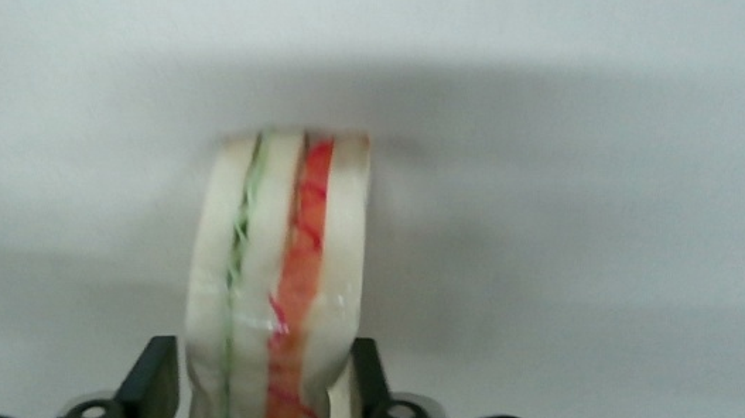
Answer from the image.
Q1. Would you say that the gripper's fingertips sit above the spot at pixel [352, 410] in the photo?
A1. Yes.

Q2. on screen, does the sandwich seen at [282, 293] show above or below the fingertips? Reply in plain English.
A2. In the frame, the sandwich seen at [282, 293] is above the fingertips.

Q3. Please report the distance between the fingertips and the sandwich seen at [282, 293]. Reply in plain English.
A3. Right now, the sandwich seen at [282, 293] is 1.3 in from the gripper tips.

